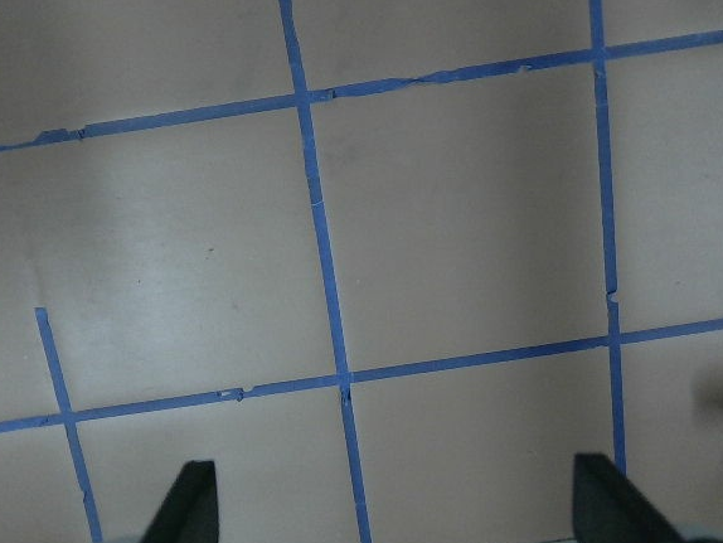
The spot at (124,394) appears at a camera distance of 52 cm.
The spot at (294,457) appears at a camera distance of 54 cm.
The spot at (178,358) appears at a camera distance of 51 cm.
